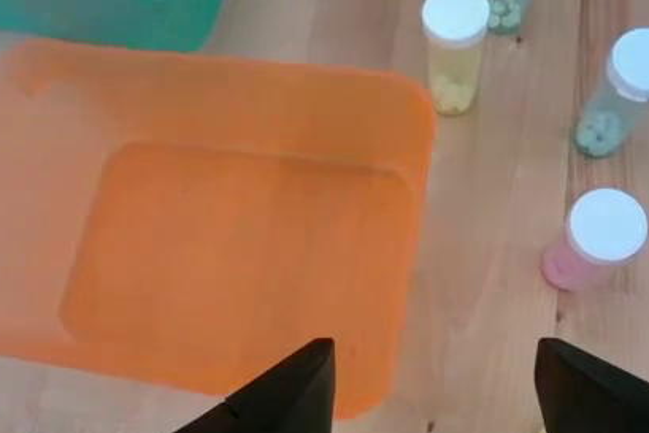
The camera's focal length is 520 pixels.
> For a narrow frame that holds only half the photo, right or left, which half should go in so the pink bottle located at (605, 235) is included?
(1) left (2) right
2
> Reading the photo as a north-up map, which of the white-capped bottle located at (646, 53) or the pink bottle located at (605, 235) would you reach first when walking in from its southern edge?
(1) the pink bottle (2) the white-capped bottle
1
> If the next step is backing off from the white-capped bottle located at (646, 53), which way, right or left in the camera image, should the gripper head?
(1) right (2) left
2
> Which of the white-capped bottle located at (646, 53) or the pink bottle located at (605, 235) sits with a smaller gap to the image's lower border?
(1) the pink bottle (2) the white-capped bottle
1
